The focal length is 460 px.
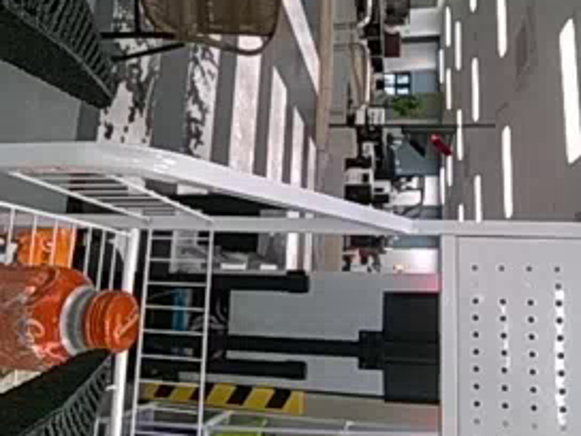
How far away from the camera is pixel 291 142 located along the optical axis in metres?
5.389

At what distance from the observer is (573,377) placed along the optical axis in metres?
0.413

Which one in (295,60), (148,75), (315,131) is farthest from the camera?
(315,131)

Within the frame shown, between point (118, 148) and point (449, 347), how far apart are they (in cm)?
34.7

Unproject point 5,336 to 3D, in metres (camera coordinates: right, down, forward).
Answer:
(-0.166, 0.069, 0.269)

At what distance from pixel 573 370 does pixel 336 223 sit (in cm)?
26.0

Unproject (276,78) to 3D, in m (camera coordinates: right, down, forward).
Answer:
(-0.140, -1.437, 4.783)

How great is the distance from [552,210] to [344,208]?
4614 mm

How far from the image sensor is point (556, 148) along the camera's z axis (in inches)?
170.41

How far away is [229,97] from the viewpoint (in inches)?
134.68

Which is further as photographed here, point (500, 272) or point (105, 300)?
point (500, 272)

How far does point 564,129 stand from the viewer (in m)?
4.128

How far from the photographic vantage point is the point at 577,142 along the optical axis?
12.509 ft

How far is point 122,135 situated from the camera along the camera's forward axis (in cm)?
207.5

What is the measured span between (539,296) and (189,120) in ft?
8.346

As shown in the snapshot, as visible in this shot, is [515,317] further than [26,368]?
Yes

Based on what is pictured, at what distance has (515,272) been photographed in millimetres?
439

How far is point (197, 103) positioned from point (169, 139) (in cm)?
45.8

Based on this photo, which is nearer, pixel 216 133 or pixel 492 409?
pixel 492 409

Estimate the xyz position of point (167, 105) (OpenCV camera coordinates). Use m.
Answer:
(-0.656, -0.601, 2.499)

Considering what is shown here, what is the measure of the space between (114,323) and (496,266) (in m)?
0.349

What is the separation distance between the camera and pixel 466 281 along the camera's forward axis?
1.468ft

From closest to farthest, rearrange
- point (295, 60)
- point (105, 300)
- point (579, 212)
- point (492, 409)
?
point (105, 300) < point (492, 409) < point (579, 212) < point (295, 60)
